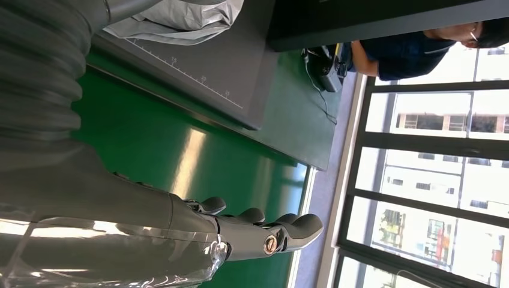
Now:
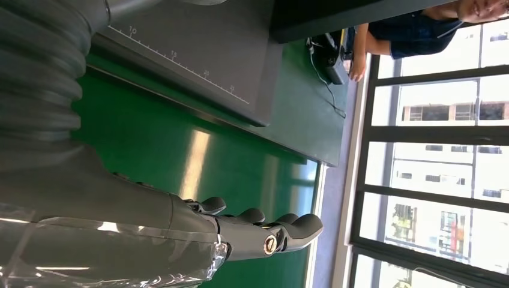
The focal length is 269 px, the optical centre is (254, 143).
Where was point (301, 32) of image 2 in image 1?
[297, 43]
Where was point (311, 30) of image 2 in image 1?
[305, 42]
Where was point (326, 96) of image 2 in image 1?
[319, 103]
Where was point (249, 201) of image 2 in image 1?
[241, 202]
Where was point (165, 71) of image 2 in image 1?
[165, 76]
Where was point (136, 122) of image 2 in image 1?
[135, 120]
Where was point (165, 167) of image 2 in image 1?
[160, 164]
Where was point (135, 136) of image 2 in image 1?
[133, 133]
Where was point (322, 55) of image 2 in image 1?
[317, 63]
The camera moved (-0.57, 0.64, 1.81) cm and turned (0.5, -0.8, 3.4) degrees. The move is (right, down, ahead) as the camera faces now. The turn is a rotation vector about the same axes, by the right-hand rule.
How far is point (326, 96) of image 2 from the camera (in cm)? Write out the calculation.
Same point in image 1: (319, 103)
Lens distortion: small
With the camera's turn undone = (319, 103) rotated by (-0.5, 0.8, -3.4) degrees = (320, 101)
Parallax in x = 320 - 326 = -6 px, too small to triangulate
Estimated depth ≈ 48.1 cm
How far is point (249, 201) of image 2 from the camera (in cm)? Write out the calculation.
Same point in image 1: (241, 202)
Lens distortion: small
With the camera's turn undone = (241, 202) rotated by (-0.5, 0.8, -3.4) degrees = (248, 205)
Parallax in y = 205 - 201 = 4 px, too small to triangulate
Estimated depth ≈ 39.1 cm
